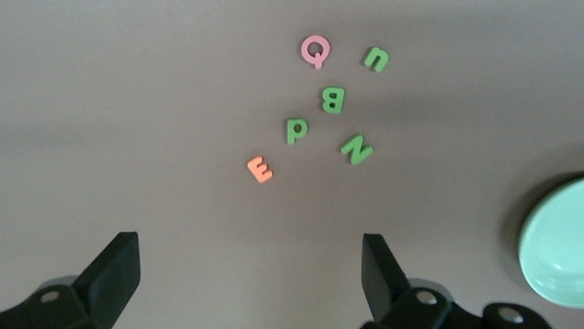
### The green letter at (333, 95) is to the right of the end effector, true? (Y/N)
Y

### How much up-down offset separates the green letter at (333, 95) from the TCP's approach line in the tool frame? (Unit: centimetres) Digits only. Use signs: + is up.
+5.6

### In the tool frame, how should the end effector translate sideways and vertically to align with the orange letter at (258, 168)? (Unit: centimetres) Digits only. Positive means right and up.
(-1.0, -3.9)

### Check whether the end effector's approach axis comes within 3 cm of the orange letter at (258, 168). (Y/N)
N

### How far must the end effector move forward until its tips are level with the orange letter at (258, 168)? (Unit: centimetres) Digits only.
31.9

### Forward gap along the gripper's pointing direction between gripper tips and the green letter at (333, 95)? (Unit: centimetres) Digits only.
30.5

